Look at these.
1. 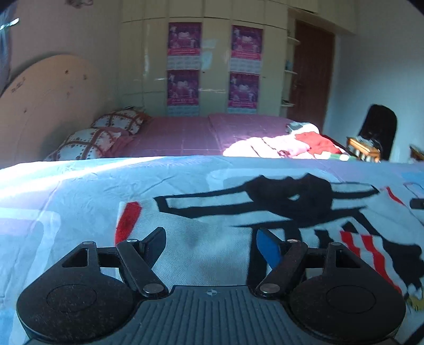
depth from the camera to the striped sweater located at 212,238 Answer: 19.7 cm.
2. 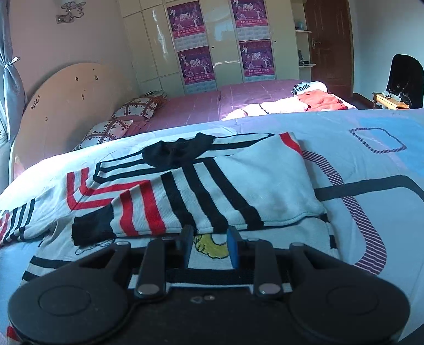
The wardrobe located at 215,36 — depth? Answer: 205.7 cm.
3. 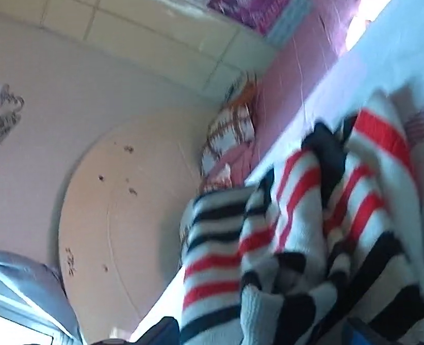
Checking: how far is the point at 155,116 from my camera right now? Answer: 226.9 cm.
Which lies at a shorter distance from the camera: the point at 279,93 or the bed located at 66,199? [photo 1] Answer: The bed located at 66,199.
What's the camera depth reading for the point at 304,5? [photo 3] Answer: 229.8 cm.
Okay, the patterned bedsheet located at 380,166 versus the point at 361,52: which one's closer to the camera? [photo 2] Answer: The patterned bedsheet located at 380,166.
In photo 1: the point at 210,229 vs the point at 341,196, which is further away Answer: The point at 341,196.
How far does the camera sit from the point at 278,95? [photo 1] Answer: 234.4 cm.
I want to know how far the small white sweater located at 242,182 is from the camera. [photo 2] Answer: 28.7 cm.
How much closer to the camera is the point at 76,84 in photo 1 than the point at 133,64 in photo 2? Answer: 119.8 cm.
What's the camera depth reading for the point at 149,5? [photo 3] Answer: 239.1 cm.
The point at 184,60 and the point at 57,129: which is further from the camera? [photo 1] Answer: The point at 184,60.
